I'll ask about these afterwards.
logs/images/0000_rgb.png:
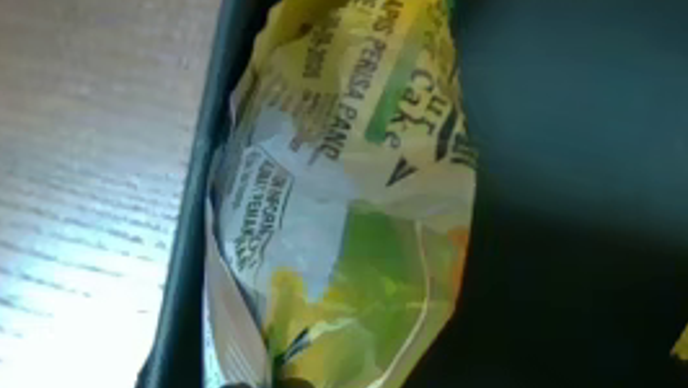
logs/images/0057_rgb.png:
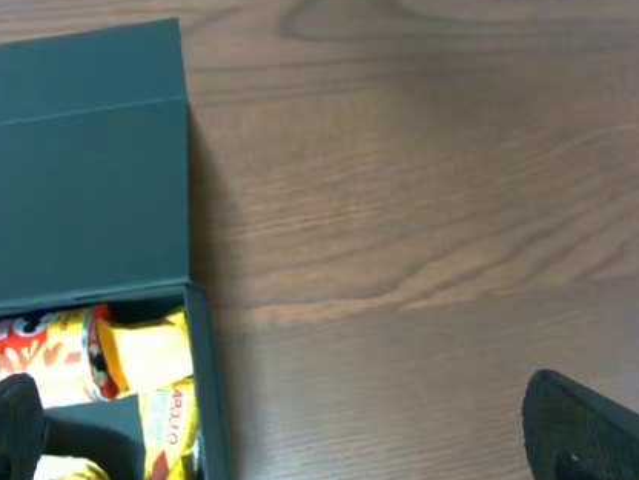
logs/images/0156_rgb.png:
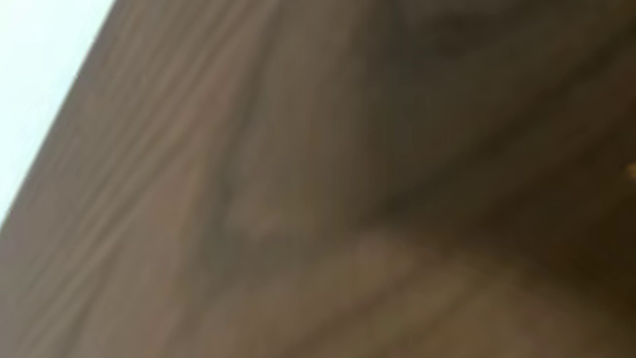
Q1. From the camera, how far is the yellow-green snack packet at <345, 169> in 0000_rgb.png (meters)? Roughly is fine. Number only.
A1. 0.13

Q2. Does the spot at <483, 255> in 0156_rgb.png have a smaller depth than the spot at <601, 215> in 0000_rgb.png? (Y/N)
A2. Y

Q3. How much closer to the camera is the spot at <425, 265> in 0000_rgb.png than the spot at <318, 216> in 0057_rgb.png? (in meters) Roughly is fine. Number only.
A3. 0.29

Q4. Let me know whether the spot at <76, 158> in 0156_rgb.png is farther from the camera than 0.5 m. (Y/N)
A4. N

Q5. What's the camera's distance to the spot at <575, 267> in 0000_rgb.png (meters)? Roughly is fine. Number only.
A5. 0.21

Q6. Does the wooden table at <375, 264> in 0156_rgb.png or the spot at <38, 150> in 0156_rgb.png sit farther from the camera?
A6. spot at <38, 150> in 0156_rgb.png

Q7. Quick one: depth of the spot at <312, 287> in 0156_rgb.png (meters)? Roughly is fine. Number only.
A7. 0.19

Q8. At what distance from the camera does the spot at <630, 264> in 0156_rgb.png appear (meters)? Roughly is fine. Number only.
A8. 0.13

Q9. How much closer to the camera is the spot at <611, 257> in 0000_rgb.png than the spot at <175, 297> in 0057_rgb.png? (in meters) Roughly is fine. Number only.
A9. 0.18

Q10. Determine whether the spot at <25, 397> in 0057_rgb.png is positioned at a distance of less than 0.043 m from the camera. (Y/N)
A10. N

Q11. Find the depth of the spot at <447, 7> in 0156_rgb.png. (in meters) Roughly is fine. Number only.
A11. 0.16

